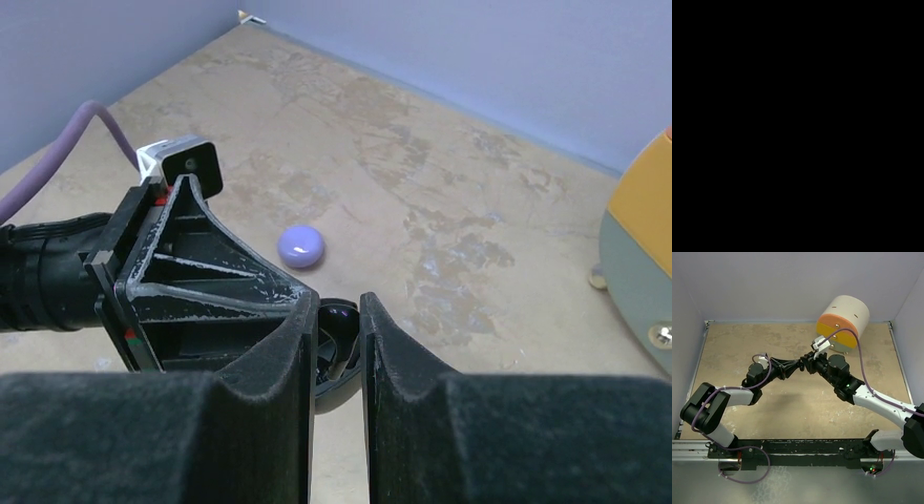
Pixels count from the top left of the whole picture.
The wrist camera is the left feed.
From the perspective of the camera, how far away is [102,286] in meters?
0.177

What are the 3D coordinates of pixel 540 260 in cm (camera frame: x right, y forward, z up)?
(21.0, 43.7, -0.4)

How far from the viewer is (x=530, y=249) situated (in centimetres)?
44.5

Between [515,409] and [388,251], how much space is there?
42.0 cm

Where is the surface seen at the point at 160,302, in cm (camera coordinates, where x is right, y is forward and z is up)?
(-7.8, 17.5, -1.9)

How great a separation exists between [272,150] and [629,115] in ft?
1.409

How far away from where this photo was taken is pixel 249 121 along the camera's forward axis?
0.580 meters

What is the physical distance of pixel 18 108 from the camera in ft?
1.821

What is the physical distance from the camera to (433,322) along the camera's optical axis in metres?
0.405

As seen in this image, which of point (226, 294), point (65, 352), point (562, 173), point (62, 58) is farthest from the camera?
point (62, 58)

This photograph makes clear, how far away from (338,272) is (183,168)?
0.685 ft

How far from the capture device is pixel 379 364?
3.31 inches

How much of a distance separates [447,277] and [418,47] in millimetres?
355

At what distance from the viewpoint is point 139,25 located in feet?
2.068

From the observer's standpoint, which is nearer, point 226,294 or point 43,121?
point 226,294

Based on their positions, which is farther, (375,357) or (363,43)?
(363,43)

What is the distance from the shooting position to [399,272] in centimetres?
43.6
